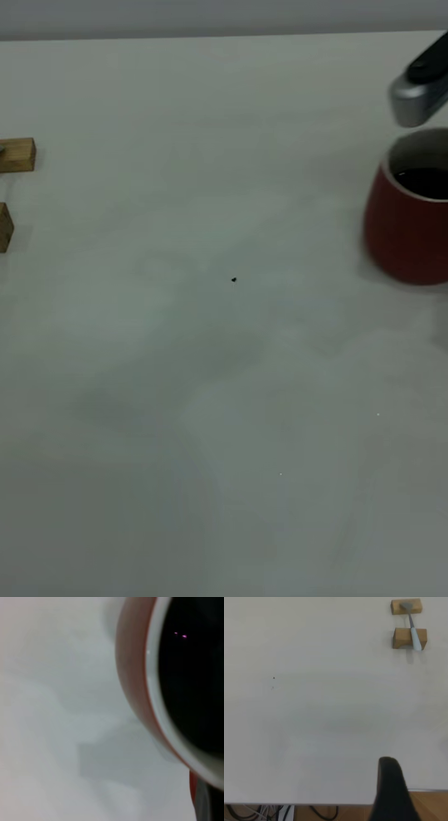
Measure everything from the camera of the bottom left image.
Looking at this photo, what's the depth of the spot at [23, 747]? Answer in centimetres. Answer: approximately 17.4 cm
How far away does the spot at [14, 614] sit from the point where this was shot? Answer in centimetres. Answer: approximately 15.5 cm
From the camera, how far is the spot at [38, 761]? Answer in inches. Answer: approximately 6.9 in
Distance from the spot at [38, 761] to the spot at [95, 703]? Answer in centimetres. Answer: approximately 5.2 cm
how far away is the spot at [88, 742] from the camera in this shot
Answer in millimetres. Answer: approximately 173 mm
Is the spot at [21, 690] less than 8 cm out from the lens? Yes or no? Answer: no
